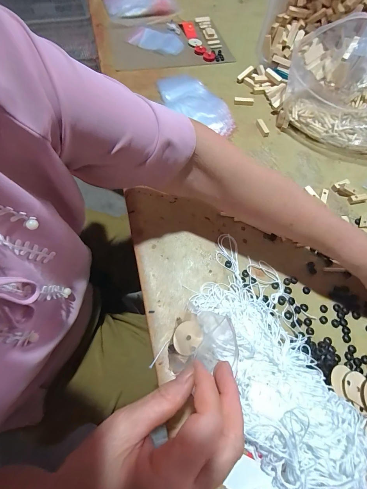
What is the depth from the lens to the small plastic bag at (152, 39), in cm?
61.2
